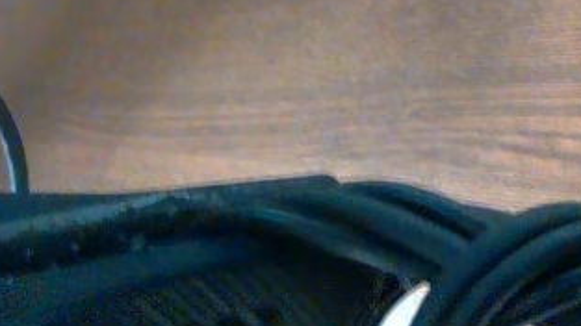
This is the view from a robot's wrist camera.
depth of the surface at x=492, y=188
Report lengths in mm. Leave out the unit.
297
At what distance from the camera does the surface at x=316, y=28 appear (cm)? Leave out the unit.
38.7
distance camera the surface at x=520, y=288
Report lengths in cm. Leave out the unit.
8.5
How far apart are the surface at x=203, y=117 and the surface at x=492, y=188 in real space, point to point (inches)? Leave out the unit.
9.3
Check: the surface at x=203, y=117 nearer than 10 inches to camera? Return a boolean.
false
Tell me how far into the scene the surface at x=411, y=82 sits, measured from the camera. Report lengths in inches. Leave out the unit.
13.2
